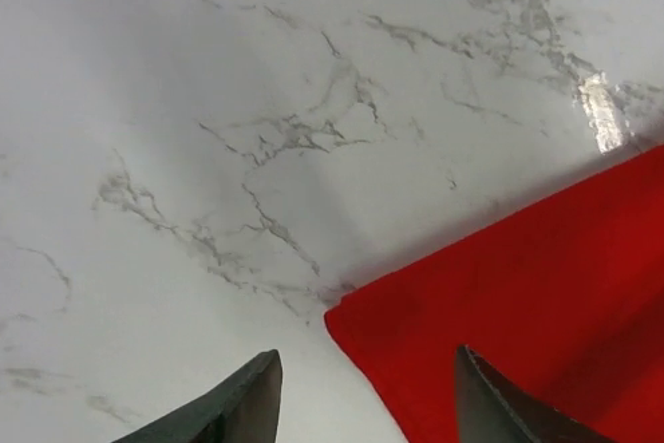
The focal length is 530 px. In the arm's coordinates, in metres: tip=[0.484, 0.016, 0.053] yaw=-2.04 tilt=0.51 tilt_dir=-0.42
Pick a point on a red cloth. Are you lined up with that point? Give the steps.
Red cloth: pixel (628, 299)
Spot straight below the gripper: (368, 310)
Gap right in the picture ~ 0.088 m
Gap up in the picture ~ 0.005 m
Picture right, in the arm's axes = (cos(yaw), sin(yaw)) = (cos(-2.04), sin(-2.04)) = (-0.452, -0.892)
Picture up, in the arm's axes = (-sin(yaw), cos(yaw)) = (0.892, -0.452)
Move = gap right * picture right + gap up * picture up = 0.088 * (-0.452, -0.892) + 0.005 * (0.892, -0.452) = (-0.035, -0.081) m
Target = tip + move = (0.484, 0.016) + (-0.035, -0.081) = (0.449, -0.065) m
Distance to move = sqrt((-0.035)**2 + (-0.081)**2) = 0.088 m
Lined up (within 0.02 m)? 0.088 >= 0.02, so no
